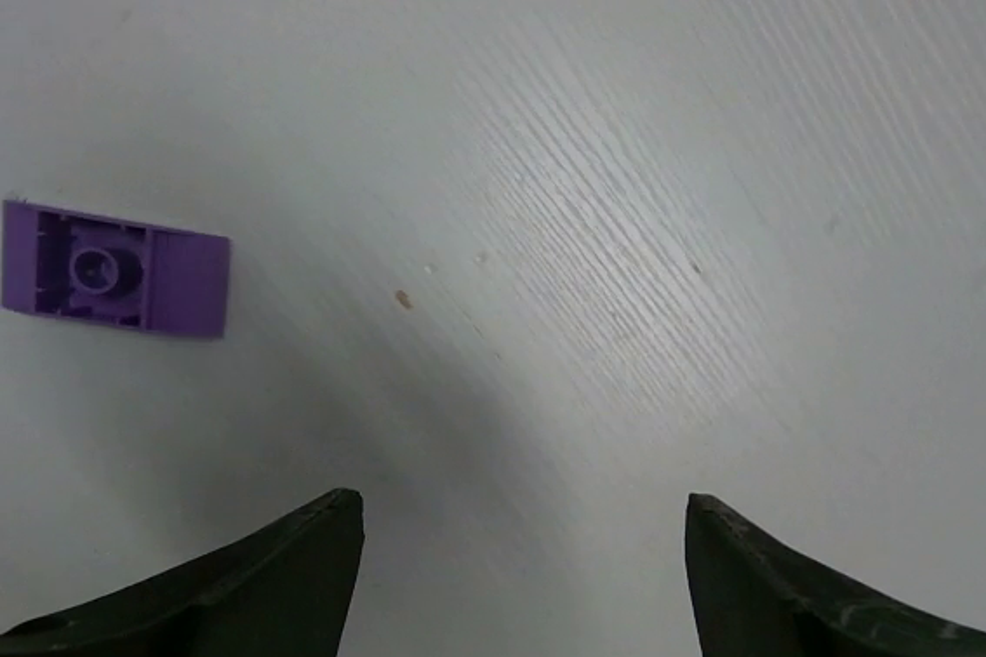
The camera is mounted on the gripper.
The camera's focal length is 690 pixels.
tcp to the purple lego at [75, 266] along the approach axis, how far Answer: 7.6 cm
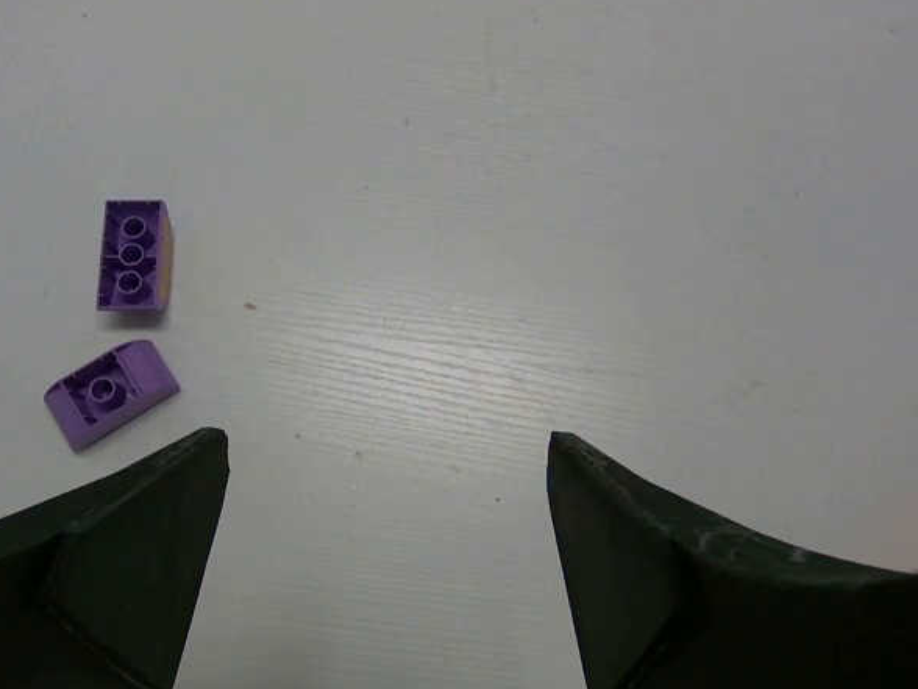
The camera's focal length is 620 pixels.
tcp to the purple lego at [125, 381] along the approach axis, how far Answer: 11.7 cm
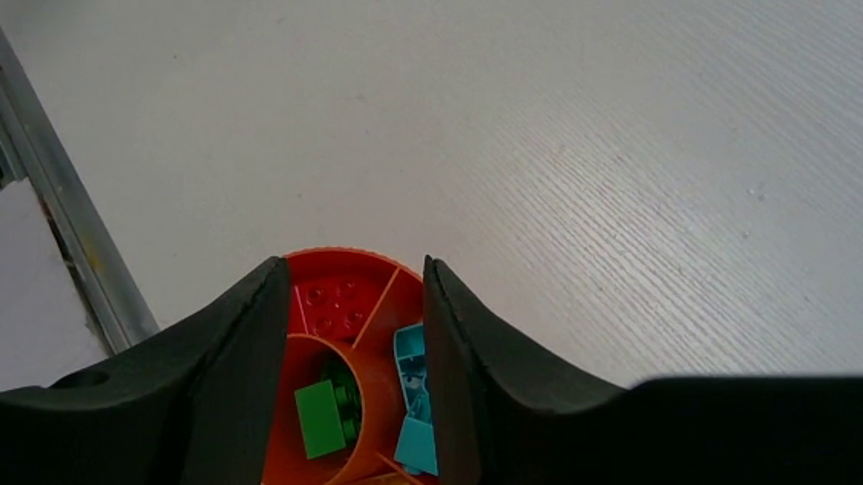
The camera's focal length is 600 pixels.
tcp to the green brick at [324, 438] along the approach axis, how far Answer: 0.7 cm
